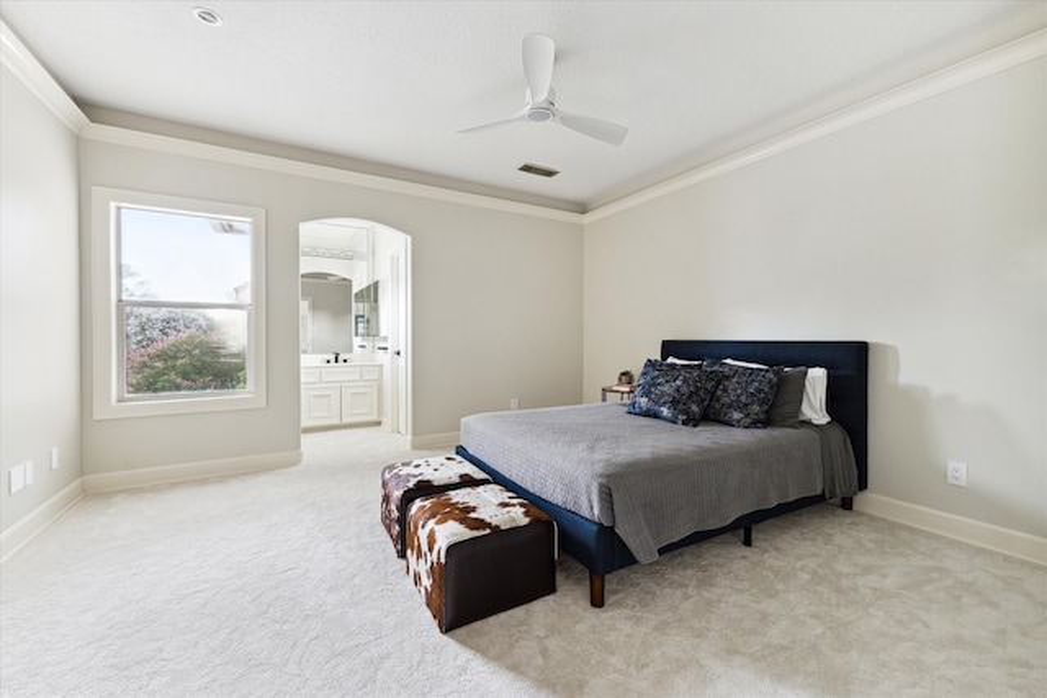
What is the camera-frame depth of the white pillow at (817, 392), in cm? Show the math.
Edge pixels: (812, 367), (816, 425)
Actual size across the line of sight ≈ 38.3 cm
Size in the image = √((816 − 812)² + (425 − 367)²) = 58 px
Focal length ≈ 450 px
Depth = focal length × actual size ÷ size in the image = 450 × 38.3 ÷ 58 = 297.2 cm
